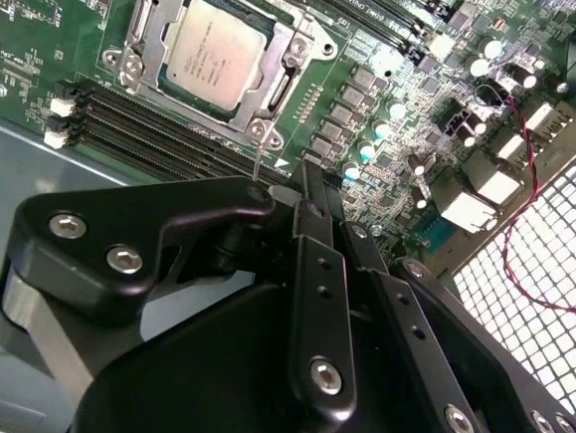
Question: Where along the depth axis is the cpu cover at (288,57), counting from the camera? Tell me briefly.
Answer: About 0.187 metres from the camera.

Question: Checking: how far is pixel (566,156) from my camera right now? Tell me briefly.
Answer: That's 0.177 metres.

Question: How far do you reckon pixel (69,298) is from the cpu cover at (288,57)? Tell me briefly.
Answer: roughly 0.155 metres

